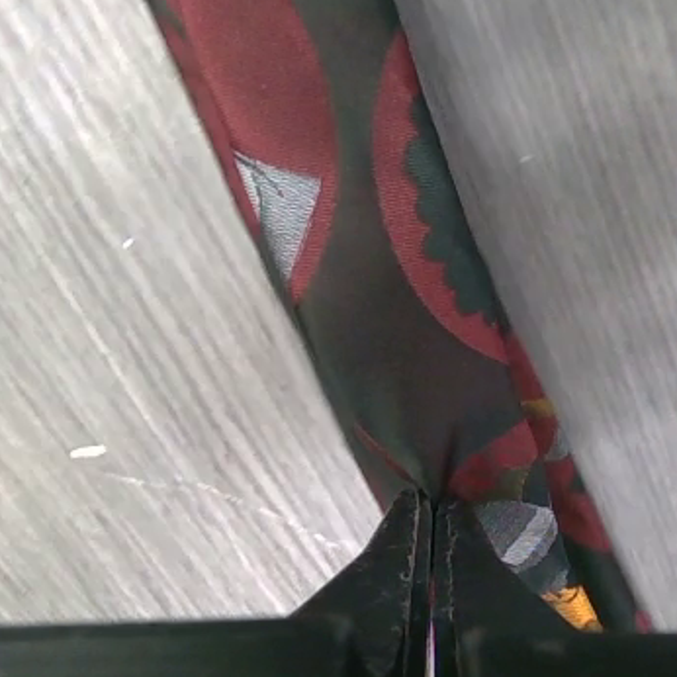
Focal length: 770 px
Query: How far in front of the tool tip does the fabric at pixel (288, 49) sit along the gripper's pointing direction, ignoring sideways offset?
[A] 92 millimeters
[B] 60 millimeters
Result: B
